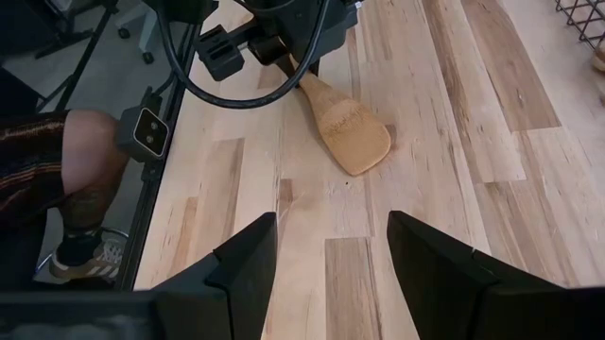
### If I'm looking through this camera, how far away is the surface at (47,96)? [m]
1.932 m.

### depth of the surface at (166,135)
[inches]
13.7 in.

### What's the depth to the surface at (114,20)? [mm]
2215 mm.

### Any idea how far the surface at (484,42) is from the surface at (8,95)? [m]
2.391 m.

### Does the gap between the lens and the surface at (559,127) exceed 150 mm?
Yes.

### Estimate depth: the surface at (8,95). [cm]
174.3 cm.

